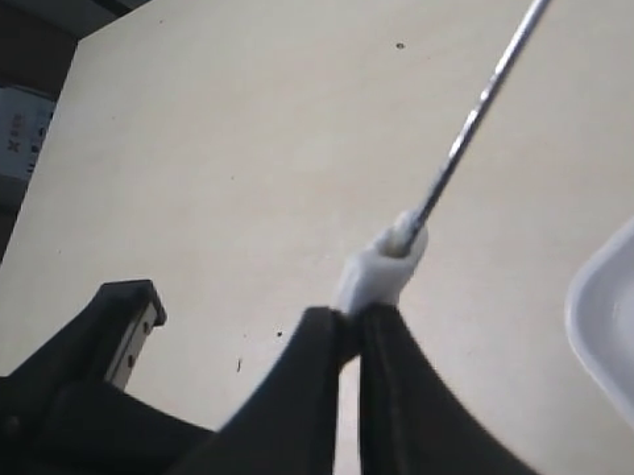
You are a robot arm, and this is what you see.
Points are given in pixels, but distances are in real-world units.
From the spot at (413, 66), how far is the spot at (435, 339)?
Answer:
17.8 cm.
The spot at (413, 66) further away than the spot at (222, 161)? (yes/no)
Answer:
No.
Tell me the distance between the camera and the spot at (332, 177).
Answer:
44.0 cm.
the spot at (351, 436) vs the spot at (435, 339), which is further away
Answer:
The spot at (435, 339).
How far into the scene is the spot at (310, 221), counting from the camera?
Answer:
44.4 cm.
The spot at (430, 50) — depth?
Answer:
40.4 cm.
What is the direct line distance between the spot at (222, 161) and the spot at (351, 436)?
Answer:
45.7 cm.
